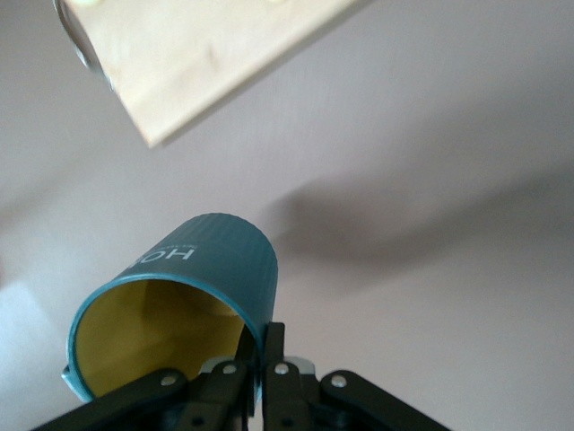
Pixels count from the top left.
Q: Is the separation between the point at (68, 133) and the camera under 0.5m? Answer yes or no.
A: Yes
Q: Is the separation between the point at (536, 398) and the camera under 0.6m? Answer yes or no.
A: Yes
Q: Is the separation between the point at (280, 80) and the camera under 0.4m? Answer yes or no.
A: Yes
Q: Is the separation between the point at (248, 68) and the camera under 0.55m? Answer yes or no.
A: Yes
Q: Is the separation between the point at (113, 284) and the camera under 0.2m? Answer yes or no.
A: Yes
